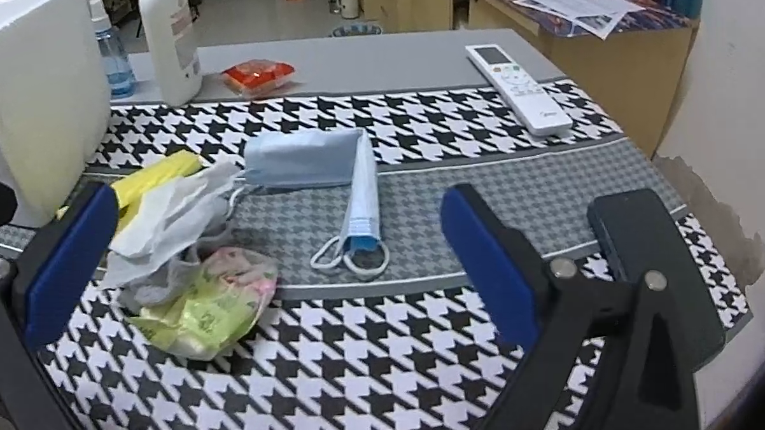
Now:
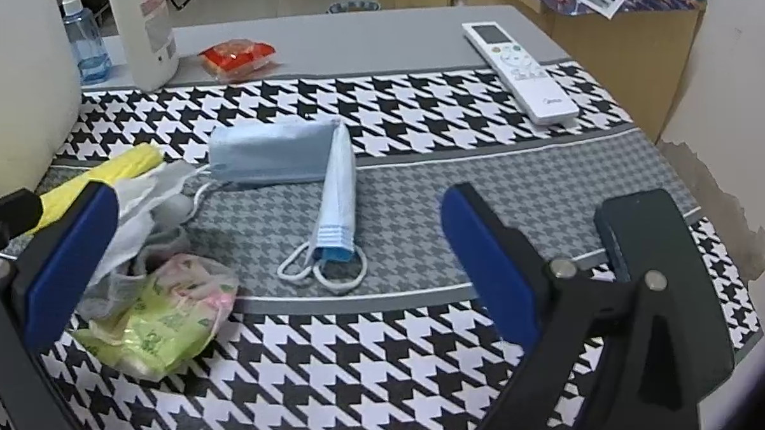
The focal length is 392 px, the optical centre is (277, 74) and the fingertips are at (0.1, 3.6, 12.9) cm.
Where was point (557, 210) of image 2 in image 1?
[554, 208]
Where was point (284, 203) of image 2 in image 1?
[312, 204]
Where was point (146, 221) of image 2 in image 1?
[207, 211]
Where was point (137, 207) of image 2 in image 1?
[193, 201]
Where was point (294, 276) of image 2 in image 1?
[326, 265]
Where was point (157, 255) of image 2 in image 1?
[206, 246]
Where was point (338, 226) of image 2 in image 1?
[366, 218]
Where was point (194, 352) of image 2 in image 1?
[241, 333]
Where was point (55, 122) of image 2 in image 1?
[87, 132]
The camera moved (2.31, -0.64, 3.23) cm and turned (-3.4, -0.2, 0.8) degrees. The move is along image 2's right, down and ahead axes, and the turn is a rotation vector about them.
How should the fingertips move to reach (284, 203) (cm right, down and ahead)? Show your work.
In image 1: (312, 204)
Lens distortion: small
Without the rotation = (312, 204) rotated by (3.4, 0.2, -0.8) degrees = (314, 178)
Shift in x = 314 - 284 = 30 px
Pixels from centre = 314 - 277 = 37 px
Depth = (focal length * move right - pixels from centre * move ahead) / shift = (392 * 2.31 - 37 * 3.23) / 30 = (905.52 - 119.51) / 30 = 786.01 / 30 = 26.2 cm
Right of the camera: about 0.5 cm
Down from the camera: about 9.0 cm
From the fingertips = (right, down, depth) - fingertips = (0.5, 9.0, 26.2) - (0.1, 3.6, 12.9) = (0.4, 5.4, 13.3) cm
Would closing now pinch that exact spot? no
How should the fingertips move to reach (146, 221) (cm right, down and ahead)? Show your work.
In image 1: (207, 211)
Lens distortion: too large to triangulate
Estimated depth: about 16.1 cm
Right of the camera: about -6.0 cm
Down from the camera: about 6.7 cm
From the fingertips = (right, down, depth) - fingertips = (-6.0, 6.7, 16.1) - (0.1, 3.6, 12.9) = (-6.1, 3.1, 3.2) cm
Would closing now pinch that exact spot? no
